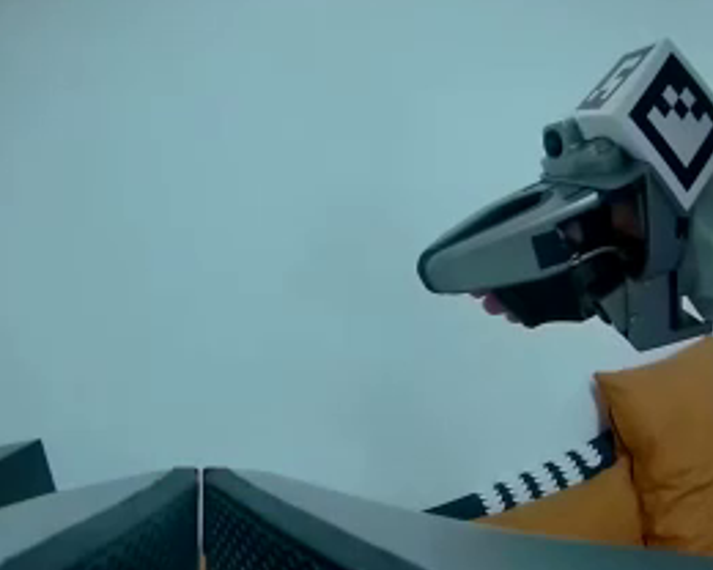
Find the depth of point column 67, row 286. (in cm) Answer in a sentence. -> The depth of point column 67, row 286 is 77.5cm.
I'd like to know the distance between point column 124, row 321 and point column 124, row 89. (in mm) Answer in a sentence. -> Measured in 3D, the distance from point column 124, row 321 to point column 124, row 89 is 579mm.
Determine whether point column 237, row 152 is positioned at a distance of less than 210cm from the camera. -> Yes.
